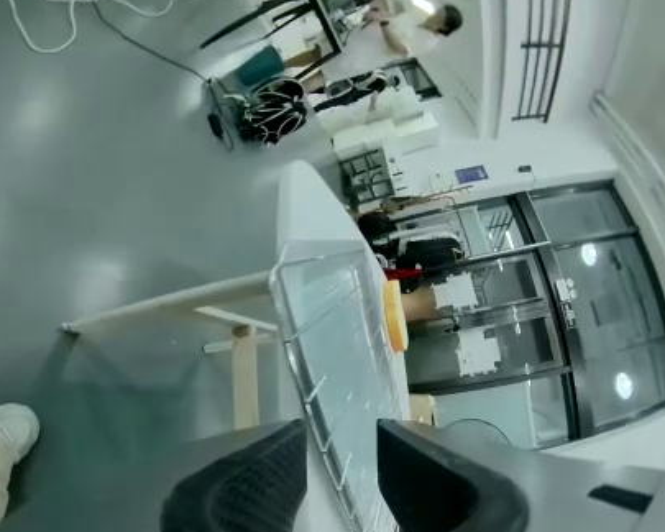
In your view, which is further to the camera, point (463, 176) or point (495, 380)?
point (463, 176)

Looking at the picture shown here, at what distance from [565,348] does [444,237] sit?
2.036m

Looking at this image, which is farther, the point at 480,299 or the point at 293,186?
the point at 480,299

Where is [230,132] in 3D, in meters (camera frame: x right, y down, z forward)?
(-0.586, -0.790, 1.342)

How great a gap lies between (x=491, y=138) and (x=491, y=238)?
1.612 m

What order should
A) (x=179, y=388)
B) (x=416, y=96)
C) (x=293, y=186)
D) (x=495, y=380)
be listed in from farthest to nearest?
(x=416, y=96), (x=495, y=380), (x=179, y=388), (x=293, y=186)

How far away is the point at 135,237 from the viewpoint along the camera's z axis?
2.271 feet

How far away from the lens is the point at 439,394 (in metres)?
2.564

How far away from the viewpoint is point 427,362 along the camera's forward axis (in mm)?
2788

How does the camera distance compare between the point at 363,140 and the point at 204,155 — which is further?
the point at 363,140

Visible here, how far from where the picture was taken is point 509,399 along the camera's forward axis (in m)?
2.225

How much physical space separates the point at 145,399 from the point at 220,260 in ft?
2.068

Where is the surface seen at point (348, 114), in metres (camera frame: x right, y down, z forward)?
(0.241, -2.412, 3.707)

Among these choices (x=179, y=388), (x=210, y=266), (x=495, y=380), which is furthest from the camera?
(x=495, y=380)

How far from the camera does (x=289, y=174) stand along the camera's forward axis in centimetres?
18.5

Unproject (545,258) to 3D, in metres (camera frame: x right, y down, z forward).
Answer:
(2.751, -0.189, 2.631)

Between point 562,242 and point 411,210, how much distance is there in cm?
215.1

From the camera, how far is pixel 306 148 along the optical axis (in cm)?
256.1

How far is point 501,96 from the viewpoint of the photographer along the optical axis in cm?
272.6

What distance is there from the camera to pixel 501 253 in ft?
9.498

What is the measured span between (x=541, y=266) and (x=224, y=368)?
3.618 m

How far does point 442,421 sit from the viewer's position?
2419 millimetres

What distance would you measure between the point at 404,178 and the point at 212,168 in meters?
3.019
